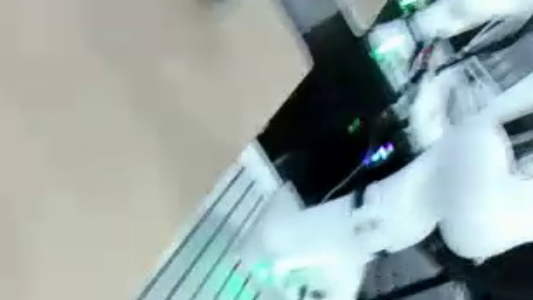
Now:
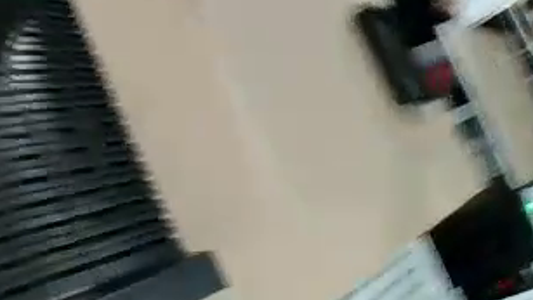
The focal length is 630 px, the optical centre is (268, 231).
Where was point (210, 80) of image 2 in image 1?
out of view
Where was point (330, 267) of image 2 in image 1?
[124, 250]
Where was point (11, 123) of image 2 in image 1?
out of view
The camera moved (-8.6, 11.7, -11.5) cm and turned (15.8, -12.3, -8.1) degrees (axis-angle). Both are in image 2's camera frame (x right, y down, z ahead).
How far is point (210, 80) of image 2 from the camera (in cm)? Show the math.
Same point in image 1: out of view, so can't triangulate
Depth by eye: about 61.0 cm
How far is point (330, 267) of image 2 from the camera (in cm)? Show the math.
Same point in image 1: (124, 250)
Lens distortion: small
Without the rotation = (124, 250) rotated by (-15.8, 12.3, 8.1) degrees = (245, 415)
Parallax in y = 415 - 267 = 148 px
Pixels from centre = 415 - 231 = 184 px
Depth = (focal length * move down - pixels from centre * move ahead) / parallax = (630 * 11.7 - 184 * (-11.5)) / 148 = (7371 - (-2116)) / 148 = 9487 / 148 = 64.1 cm
